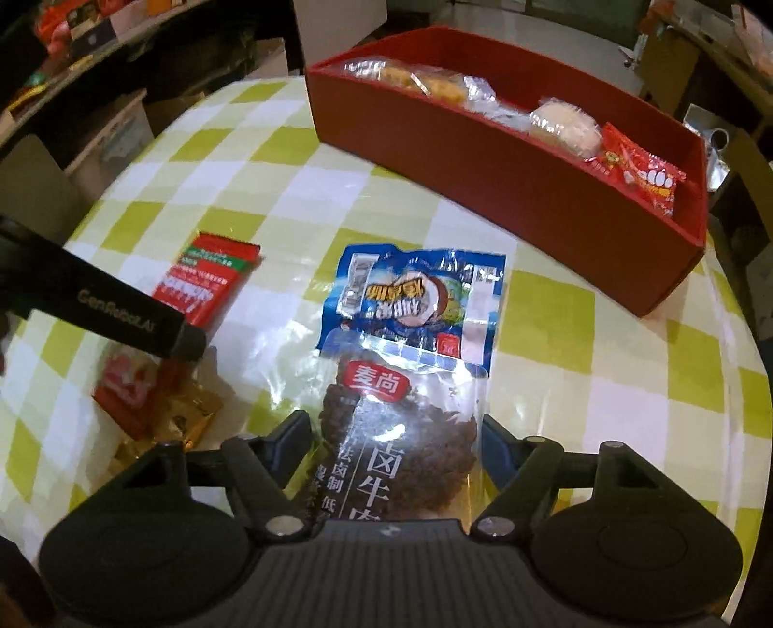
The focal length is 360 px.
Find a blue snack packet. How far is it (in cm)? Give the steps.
Position in the image: (436, 299)
Endpoints: (332, 290), (498, 313)
Span in pixels = √((498 - 332)² + (313 - 290)²) = 168 px
Real span ≈ 8.8 cm
Distance from the camera = focal length × real span / span in pixels = 360 × 8.8 / 168 = 18.9 cm
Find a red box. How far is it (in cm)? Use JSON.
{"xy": [549, 197], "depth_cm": 17.2}
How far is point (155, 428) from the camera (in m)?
0.165
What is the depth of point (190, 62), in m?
0.440
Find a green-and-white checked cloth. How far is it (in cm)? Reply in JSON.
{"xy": [675, 382], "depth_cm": 16.4}
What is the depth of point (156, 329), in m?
0.104
